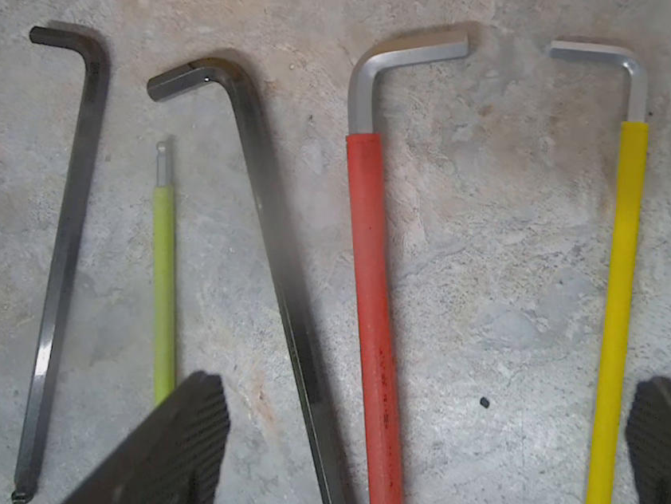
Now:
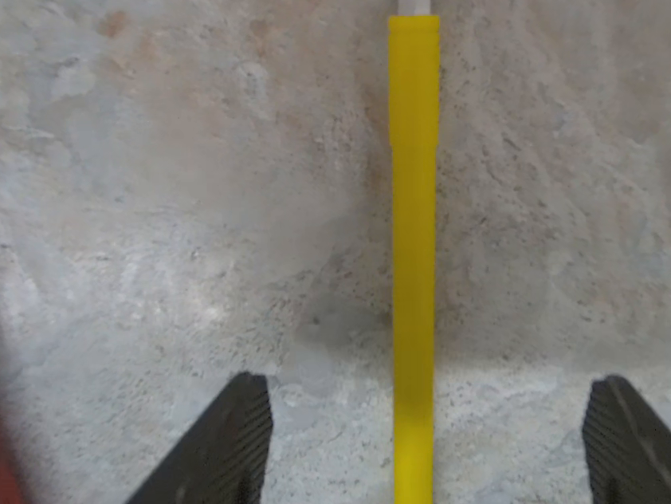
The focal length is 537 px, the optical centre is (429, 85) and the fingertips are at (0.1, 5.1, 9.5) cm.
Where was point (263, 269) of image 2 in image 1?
[536, 246]
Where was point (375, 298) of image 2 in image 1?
[596, 276]
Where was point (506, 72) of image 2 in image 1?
out of view
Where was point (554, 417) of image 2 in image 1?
out of view
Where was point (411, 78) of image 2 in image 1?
[631, 153]
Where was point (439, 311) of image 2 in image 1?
[633, 293]
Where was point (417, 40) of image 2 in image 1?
[636, 134]
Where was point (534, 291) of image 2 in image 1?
out of view
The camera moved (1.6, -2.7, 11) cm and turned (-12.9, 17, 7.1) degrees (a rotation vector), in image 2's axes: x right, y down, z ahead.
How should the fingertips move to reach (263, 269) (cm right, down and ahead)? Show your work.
In image 1: (536, 246)
Lens distortion: small
Without the rotation = (536, 246) rotated by (12.9, -17, -7.1) degrees = (385, 115)
Parallax in y = 115 - 269 = -154 px
Pixels from centre = 115 - 85 = 30 px
Depth = (focal length × move down - pixels from centre × move ahead) / parallax = (537 × (-2.7) - 30 × 11) / (-154) = (-1449.9 - 330) / (-154) = -1779.9 / (-154) = 11.6 cm
Right of the camera ≈ -3.6 cm
Down from the camera ≈ 3.7 cm
Offset = (right, down, depth) - fingertips = (-3.6, 3.7, 11.6) - (0.1, 5.1, 9.5) = (-3.7, -1.4, 2.1) cm
Between the fingers? no
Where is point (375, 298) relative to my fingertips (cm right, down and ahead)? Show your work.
In image 1: (596, 276)
Lens distortion: small
Without the rotation = (596, 276) rotated by (12.9, -17, -7.1) degrees = (440, 131)
Parallax in y = 131 - 298 = -167 px
Pixels from centre = 131 - 85 = 46 px
Depth = (focal length × move down - pixels from centre × move ahead) / parallax = (537 × (-2.7) - 46 × 11) / (-167) = (-1449.9 - 506) / (-167) = -1955.9 / (-167) = 11.7 cm
Right of the camera ≈ -1.2 cm
Down from the camera ≈ 4.3 cm
Offset = (right, down, depth) - fingertips = (-1.2, 4.3, 11.7) - (0.1, 5.1, 9.5) = (-1.3, -0.8, 2.2) cm
Between the fingers? no
